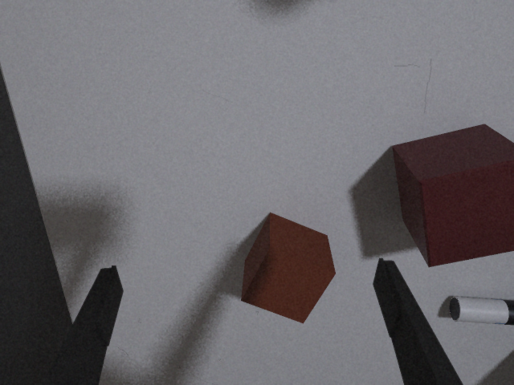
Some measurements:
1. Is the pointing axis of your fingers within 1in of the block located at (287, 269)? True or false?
false
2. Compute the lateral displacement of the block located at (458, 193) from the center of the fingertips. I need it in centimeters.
right: 8.9cm
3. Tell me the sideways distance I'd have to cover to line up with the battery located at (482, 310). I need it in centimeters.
right: 13.5cm
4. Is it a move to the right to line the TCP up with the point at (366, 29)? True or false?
true
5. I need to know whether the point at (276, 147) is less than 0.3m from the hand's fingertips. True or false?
true
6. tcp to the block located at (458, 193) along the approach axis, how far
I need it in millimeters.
54mm
